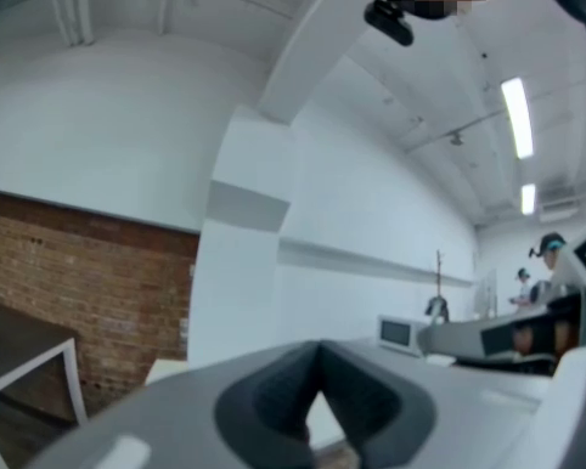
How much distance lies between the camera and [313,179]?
4.372 feet

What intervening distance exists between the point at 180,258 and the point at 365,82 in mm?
2287

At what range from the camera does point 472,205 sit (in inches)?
126.74

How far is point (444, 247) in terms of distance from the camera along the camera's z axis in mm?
2345

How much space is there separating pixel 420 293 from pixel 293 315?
1826 millimetres

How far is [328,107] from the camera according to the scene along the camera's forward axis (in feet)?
5.503

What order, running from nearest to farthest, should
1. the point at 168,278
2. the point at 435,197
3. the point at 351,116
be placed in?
the point at 168,278 → the point at 351,116 → the point at 435,197

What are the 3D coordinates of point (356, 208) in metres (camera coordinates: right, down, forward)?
(0.536, -0.228, 1.488)

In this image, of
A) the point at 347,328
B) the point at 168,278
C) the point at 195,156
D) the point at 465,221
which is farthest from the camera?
the point at 465,221

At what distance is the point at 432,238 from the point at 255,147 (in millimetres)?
2506

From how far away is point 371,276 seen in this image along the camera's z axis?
1.585m

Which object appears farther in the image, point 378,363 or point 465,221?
point 465,221

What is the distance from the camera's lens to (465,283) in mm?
2894

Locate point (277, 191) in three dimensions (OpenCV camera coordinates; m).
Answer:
(-0.080, -0.222, 0.938)

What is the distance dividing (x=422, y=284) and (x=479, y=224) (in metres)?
4.390

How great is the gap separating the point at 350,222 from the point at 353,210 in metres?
0.122

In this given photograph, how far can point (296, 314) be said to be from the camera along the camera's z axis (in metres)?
1.185

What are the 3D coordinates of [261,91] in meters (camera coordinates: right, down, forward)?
(-0.279, -1.177, 1.324)

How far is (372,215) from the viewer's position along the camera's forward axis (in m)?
1.569

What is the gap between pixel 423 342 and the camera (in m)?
0.114

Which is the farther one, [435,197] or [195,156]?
[435,197]

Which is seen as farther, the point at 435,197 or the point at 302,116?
the point at 435,197

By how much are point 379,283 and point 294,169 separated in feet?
4.387
